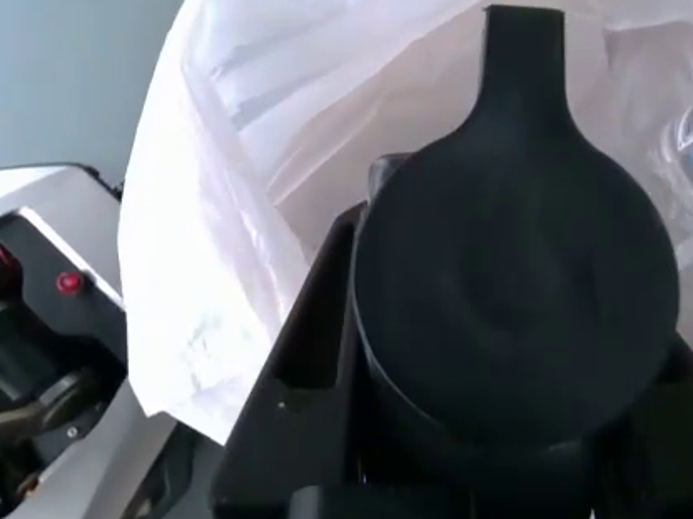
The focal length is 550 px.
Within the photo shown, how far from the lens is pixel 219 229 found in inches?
6.72

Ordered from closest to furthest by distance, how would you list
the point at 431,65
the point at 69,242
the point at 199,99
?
the point at 199,99
the point at 431,65
the point at 69,242

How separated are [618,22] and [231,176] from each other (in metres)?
0.208

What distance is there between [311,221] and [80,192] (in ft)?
1.875

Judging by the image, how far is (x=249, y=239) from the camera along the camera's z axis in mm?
172

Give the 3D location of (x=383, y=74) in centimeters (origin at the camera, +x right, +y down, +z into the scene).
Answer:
(1.7, -8.5, 24.3)

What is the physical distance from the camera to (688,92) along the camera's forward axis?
24.4 cm

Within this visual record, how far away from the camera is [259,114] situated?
0.754 ft

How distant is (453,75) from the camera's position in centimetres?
24.7

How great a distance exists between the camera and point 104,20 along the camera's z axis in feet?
2.789

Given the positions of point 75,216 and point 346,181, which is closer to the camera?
point 346,181

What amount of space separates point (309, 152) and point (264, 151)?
0.82 inches

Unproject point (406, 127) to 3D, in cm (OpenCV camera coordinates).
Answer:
(2.8, -6.3, 25.2)

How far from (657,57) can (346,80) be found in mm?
156

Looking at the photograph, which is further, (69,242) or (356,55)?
(69,242)

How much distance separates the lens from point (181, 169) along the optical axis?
0.561ft

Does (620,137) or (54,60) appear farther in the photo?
(54,60)

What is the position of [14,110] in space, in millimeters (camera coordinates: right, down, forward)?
(-484, -219, 836)

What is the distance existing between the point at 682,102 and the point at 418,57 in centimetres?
13.2

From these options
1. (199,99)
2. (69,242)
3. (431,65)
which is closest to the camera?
(199,99)

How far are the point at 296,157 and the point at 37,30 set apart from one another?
812 mm

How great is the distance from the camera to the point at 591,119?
0.254 metres

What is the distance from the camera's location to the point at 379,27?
0.224m
